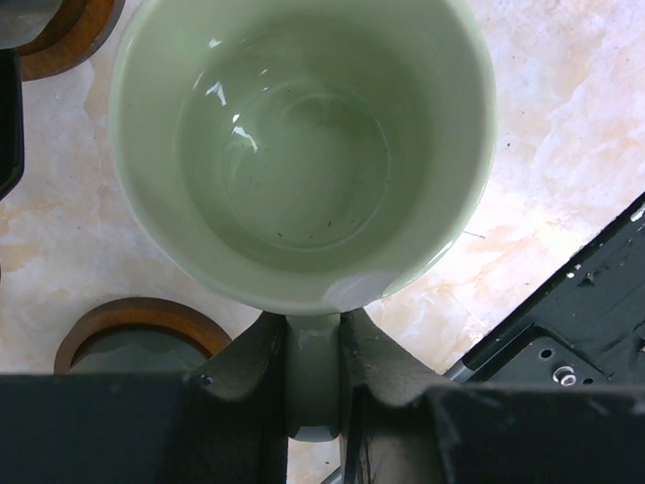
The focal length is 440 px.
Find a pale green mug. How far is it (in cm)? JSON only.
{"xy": [303, 108], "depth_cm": 13.5}
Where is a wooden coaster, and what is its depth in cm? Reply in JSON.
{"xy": [81, 25], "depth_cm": 17.4}
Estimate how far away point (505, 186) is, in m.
0.22
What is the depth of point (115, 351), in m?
0.22
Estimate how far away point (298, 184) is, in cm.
13.8
